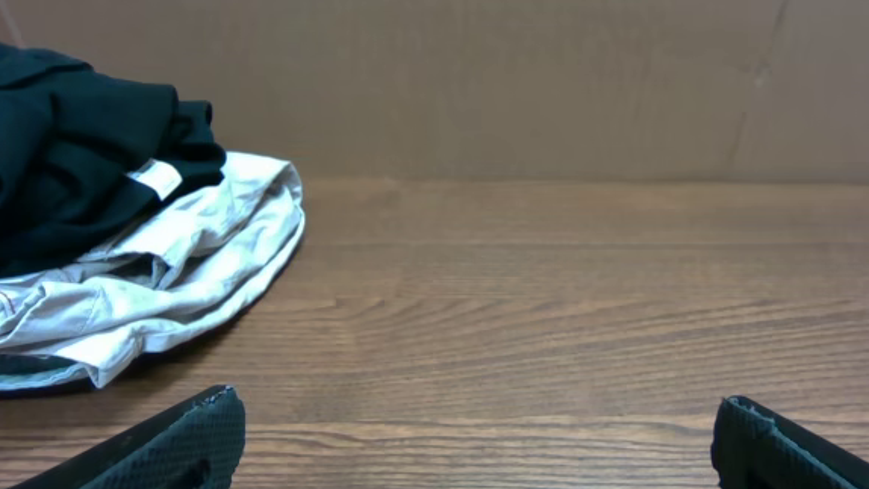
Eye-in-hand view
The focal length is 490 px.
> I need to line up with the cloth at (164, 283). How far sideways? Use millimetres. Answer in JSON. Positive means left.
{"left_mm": 203}
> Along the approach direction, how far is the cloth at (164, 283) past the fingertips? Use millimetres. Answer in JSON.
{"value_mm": 196}
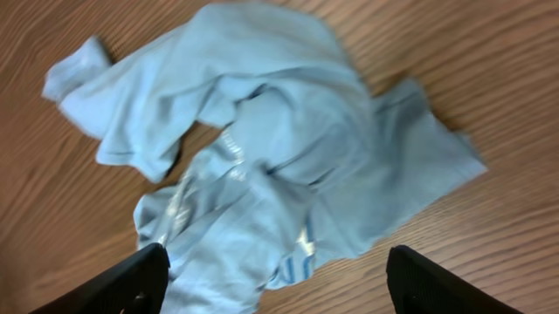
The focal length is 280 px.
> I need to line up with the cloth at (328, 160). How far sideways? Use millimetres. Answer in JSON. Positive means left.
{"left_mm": -42}
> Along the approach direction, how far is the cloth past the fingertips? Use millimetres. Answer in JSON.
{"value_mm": 138}
